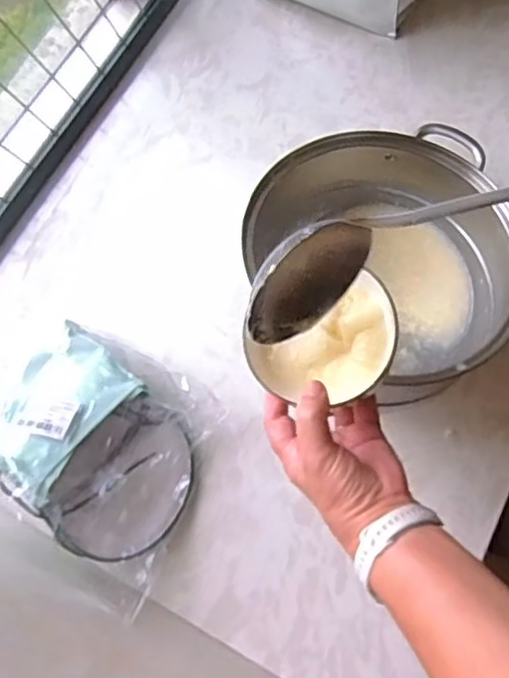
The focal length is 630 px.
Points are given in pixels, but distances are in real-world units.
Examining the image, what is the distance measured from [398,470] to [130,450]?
0.387 meters

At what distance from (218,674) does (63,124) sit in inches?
27.19

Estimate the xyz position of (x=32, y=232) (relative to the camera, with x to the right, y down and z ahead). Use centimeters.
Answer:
(-30.5, -15.9, 93.8)

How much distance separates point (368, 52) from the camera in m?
0.862

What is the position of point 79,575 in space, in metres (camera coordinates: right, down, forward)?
(-0.176, 0.238, 0.784)

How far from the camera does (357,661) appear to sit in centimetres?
78.9

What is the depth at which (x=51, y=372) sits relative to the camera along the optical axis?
2.540ft

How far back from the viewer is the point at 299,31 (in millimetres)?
880

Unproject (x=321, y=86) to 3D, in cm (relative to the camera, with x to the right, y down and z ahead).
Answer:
(9.5, -37.3, 87.0)

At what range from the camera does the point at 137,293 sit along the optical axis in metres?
0.889

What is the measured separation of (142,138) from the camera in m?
0.918

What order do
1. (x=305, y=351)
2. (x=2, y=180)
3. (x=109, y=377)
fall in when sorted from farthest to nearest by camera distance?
(x=2, y=180)
(x=109, y=377)
(x=305, y=351)

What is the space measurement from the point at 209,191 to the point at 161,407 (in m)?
0.299

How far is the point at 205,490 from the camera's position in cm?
84.3

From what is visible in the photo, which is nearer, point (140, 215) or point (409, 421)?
point (409, 421)

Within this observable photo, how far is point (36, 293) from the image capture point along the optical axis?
87.9 centimetres

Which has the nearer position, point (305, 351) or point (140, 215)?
point (305, 351)

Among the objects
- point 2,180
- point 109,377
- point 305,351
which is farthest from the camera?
point 2,180

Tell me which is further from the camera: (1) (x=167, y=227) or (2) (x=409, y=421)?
(1) (x=167, y=227)

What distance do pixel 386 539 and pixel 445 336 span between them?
1.263 feet

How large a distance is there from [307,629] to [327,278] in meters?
0.483

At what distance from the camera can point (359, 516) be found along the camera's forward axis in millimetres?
459

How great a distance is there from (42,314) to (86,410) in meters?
0.177
